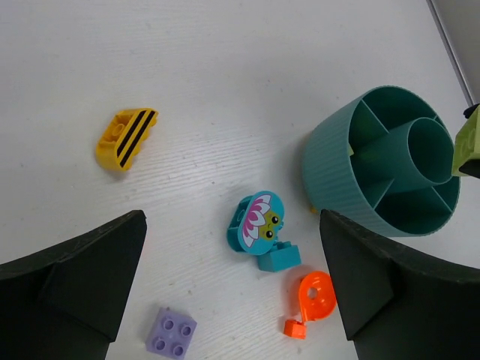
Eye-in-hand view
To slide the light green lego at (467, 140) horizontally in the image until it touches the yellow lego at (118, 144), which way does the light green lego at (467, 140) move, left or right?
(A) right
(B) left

(B) left

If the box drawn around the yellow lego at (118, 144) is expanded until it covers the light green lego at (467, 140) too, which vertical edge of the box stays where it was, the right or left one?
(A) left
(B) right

(A) left

